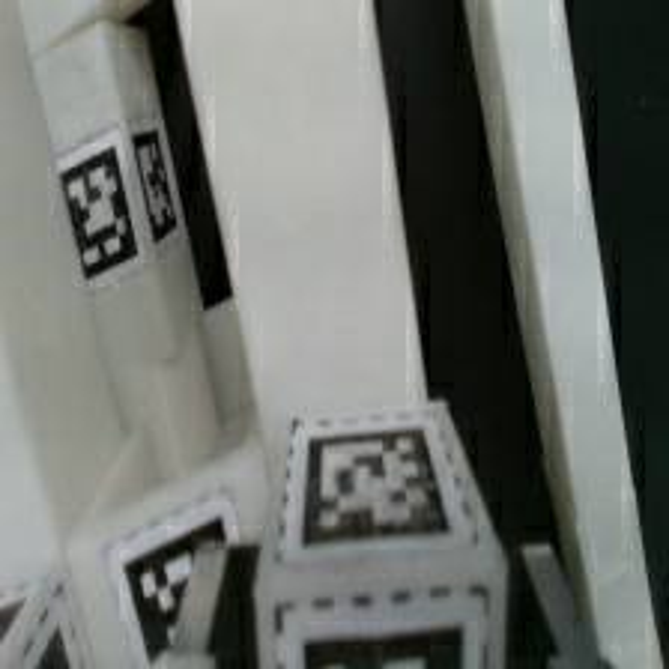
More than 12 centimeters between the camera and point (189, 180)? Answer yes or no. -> Yes
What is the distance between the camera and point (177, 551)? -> 3.8 inches
